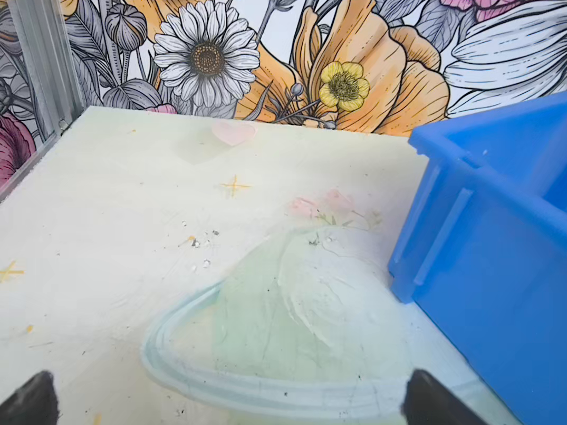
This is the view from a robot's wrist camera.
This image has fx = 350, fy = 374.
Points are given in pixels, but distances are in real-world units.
Between point (x=109, y=324) and point (x=540, y=301), the distance is 239 millimeters.
Looking at point (x=505, y=183) and point (x=508, y=143), the camera sits closer to point (x=505, y=183).
Along the camera's viewing axis, point (x=33, y=142) is 404 millimeters out.
The depth of point (x=406, y=132) is 474 millimeters.
In the comparison between point (x=109, y=324) and point (x=540, y=301), the closer to the camera is point (x=540, y=301).
In this image, the depth of point (x=41, y=335) is roughly 211 millimeters.
The distance separating point (x=508, y=143) and point (x=41, y=335) is roughly 330 millimeters.
